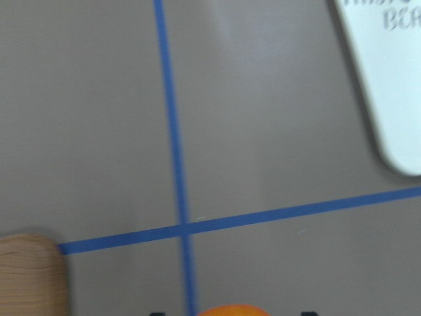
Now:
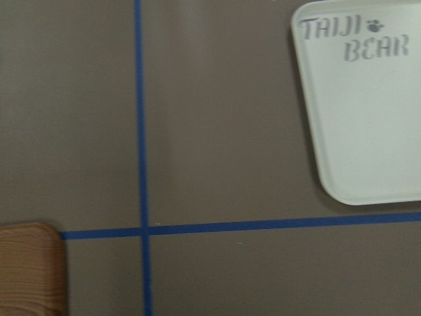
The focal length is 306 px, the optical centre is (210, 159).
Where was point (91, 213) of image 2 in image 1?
[104, 212]
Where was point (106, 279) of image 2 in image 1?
[137, 302]
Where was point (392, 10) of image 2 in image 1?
out of view
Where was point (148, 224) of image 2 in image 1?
[189, 220]
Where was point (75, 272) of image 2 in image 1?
[88, 298]
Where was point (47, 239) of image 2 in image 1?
[42, 254]
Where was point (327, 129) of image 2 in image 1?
[380, 99]
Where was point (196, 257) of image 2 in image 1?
[257, 257]
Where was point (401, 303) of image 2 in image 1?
out of view
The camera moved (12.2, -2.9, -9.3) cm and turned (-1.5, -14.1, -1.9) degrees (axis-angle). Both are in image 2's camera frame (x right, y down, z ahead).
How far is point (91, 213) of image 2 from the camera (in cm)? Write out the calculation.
Same point in image 1: (104, 212)
Lens distortion: small
Without the rotation = (104, 212) rotated by (1.5, 14.1, 1.9) degrees = (182, 199)
Disparity in x = 182 - 91 = 91 px
Pixels from centre = 182 - 210 = -28 px
Depth = (focal length · move right - pixels from centre · move ahead) / disparity = (306 · 12.2 - (-28) · (-9.3)) / 91 = (3733.2 - 260.4) / 91 = 3472.8 / 91 = 38.2 cm
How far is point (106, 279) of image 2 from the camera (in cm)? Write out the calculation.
Same point in image 1: (137, 302)
Lens distortion: small
Without the rotation = (137, 302) rotated by (1.5, 14.1, 1.9) degrees = (210, 287)
Disparity in x = 210 - 106 = 104 px
Pixels from centre = 210 - 210 = 0 px
Depth = (focal length · move right - pixels from centre · move ahead) / disparity = (306 · 12.2 - 0 · (-9.3)) / 104 = (3733.2 - 0) / 104 = 3733.2 / 104 = 35.9 cm
